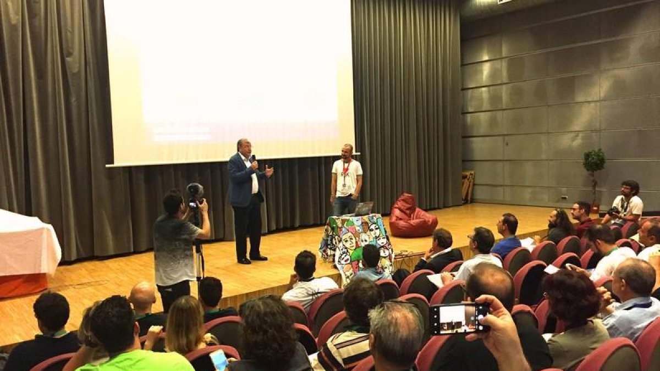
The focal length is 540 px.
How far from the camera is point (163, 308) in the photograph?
14.3 ft

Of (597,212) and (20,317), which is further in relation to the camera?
(597,212)

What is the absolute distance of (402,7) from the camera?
9.56 m

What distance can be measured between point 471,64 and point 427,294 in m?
8.35

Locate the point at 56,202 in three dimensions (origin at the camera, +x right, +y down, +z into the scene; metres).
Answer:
(-3.23, 0.20, 6.33)

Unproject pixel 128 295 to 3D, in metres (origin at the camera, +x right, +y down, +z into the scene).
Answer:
(-1.84, 1.00, 4.89)

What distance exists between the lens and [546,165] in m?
9.95

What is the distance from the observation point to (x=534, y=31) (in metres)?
9.90

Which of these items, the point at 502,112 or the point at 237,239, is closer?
the point at 237,239

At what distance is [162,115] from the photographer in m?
6.76

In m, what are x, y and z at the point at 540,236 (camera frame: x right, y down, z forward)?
(2.94, 0.71, 7.48)

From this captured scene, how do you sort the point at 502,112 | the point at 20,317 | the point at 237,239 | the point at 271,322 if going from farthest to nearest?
the point at 502,112 → the point at 237,239 → the point at 20,317 → the point at 271,322

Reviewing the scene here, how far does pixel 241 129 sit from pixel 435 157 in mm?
4344

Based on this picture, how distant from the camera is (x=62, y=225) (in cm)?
633

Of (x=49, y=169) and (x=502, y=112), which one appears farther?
(x=502, y=112)

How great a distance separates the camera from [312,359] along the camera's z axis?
2182 mm

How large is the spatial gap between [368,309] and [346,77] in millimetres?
6673

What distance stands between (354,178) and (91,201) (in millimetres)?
3265

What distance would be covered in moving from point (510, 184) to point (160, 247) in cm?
836

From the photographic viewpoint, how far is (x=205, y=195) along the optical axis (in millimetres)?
7516

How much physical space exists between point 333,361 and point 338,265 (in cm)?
362

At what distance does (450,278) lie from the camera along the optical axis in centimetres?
352

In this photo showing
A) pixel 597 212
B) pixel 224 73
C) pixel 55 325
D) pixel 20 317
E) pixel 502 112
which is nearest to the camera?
pixel 55 325
